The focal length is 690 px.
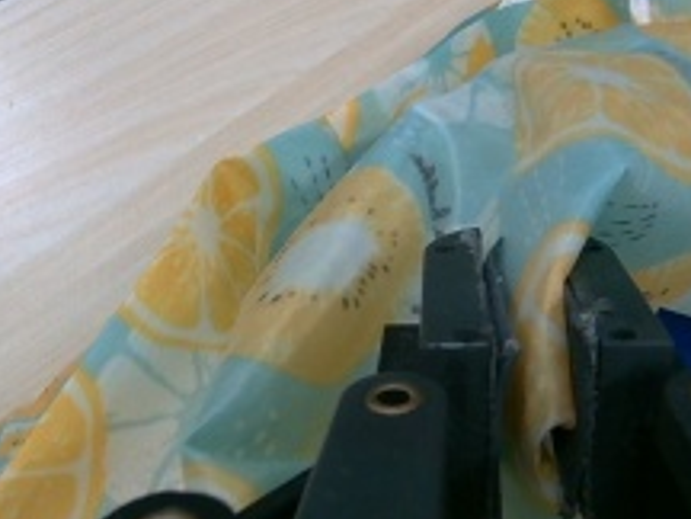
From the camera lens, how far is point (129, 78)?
0.289m

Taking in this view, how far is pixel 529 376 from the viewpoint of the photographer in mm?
84

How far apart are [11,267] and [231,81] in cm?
10.5

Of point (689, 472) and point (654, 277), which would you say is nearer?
point (689, 472)

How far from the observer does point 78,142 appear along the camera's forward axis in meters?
0.274

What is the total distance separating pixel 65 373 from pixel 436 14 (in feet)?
0.668

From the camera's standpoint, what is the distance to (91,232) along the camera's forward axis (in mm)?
254

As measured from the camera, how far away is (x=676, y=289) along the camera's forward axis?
0.494 ft

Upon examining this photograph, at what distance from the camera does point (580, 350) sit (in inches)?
3.07

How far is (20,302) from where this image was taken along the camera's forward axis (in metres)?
0.242

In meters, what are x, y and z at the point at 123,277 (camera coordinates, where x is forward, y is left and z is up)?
(0.243, 0.072, -0.006)

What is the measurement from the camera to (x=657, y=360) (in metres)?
0.071

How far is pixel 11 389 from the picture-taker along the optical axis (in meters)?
0.227

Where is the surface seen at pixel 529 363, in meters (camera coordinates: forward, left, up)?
(0.085, -0.023, -0.013)

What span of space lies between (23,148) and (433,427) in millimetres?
248

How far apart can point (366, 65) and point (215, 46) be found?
6.3 centimetres

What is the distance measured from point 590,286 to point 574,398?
0.016 metres

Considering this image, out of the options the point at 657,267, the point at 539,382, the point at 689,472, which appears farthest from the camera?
the point at 657,267

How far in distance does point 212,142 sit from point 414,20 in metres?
0.104

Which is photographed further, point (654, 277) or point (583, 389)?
point (654, 277)

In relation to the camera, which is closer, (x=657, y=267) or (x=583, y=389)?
(x=583, y=389)

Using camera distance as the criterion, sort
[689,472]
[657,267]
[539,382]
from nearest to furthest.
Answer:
1. [689,472]
2. [539,382]
3. [657,267]

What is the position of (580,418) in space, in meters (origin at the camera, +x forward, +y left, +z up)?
(0.077, -0.027, -0.018)
